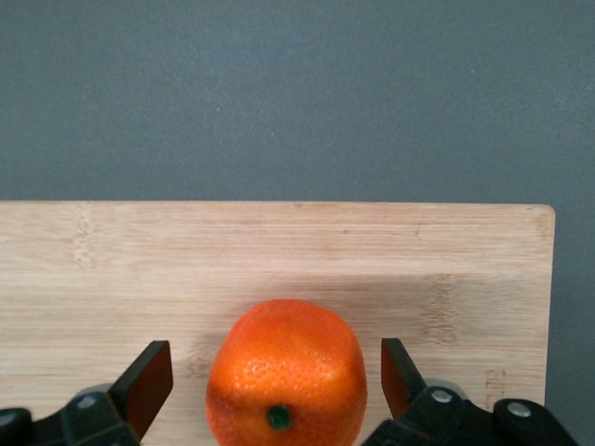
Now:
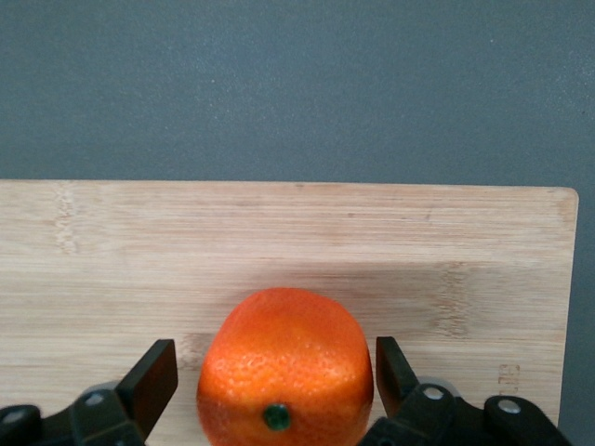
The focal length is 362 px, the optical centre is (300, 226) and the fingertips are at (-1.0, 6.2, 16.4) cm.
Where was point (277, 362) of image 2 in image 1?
[278, 367]
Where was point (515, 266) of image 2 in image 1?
[498, 277]
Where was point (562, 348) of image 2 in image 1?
[545, 354]
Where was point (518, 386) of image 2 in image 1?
[504, 390]
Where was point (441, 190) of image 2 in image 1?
[428, 208]
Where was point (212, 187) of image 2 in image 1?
[218, 207]
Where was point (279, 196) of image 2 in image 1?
[279, 215]
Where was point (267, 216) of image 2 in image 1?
[268, 234]
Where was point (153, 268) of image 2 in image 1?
[164, 282]
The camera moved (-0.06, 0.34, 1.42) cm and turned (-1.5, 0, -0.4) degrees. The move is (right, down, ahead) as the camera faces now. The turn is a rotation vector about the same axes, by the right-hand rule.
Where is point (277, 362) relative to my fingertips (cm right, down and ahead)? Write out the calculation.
Match in image 1: (278, 367)
Lens distortion: small
With the camera's turn undone = (278, 367) rotated by (1.5, 0, 0.4) degrees = (277, 356)
Shift in y = 356 - 362 = -6 px, too small to triangulate
Depth by eye ≈ 11.8 cm
Right of the camera = (x - centre x) * depth / focal length = (277 - 300) * 11.8 / 362 = -0.7 cm
Down from the camera = (y - centre y) * depth / focal length = (362 - 226) * 11.8 / 362 = 4.4 cm
From the fingertips = (right, down, depth) - fingertips = (-0.7, 4.4, 11.8) - (-1.0, 6.2, 16.4) = (0.3, -1.8, -4.6) cm
Between the fingers? no
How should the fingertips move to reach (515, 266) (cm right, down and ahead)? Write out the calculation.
Match in image 1: (498, 277)
Lens distortion: small
With the camera's turn undone = (498, 277) rotated by (1.5, 0, 0.4) degrees = (497, 269)
Shift in x = 497 - 515 = -18 px
Pixels from centre = 497 - 300 = 197 px
Depth = (focal length * move right - pixels from centre * move ahead) / shift = (362 * (-0.06) - 197 * 1.42) / (-18) = (-21.72 - 279.74) / (-18) = -301.46 / (-18) = 16.7 cm
Right of the camera = (x - centre x) * depth / focal length = (515 - 300) * 16.7 / 362 = 9.9 cm
Down from the camera = (y - centre y) * depth / focal length = (266 - 226) * 16.7 / 362 = 1.8 cm
From the fingertips = (right, down, depth) - fingertips = (9.9, 1.8, 16.7) - (-1.0, 6.2, 16.4) = (10.9, -4.4, 0.3) cm
Between the fingers? no
